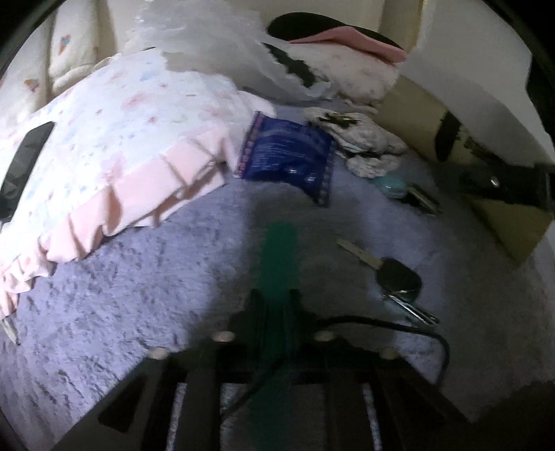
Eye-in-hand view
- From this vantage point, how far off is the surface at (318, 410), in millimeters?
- Roughly 92 mm
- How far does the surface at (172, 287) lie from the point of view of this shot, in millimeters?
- Roughly 126 mm
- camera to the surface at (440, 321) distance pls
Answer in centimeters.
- Roughly 12.2 cm
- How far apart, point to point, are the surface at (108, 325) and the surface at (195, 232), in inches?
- Roughly 3.7 in
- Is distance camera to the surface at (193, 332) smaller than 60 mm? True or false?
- False
